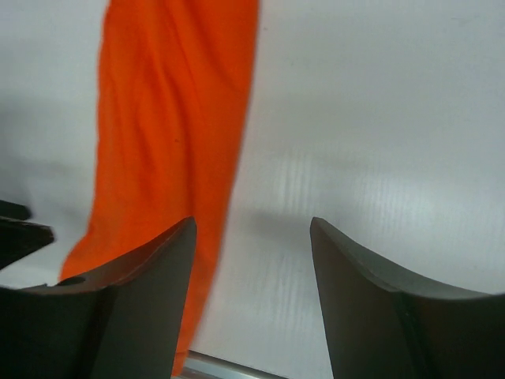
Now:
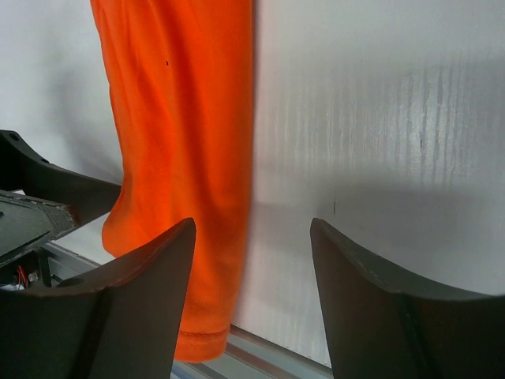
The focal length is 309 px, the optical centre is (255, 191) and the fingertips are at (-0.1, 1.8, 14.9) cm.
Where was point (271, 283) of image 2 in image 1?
[228, 311]
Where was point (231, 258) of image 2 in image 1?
[203, 291]
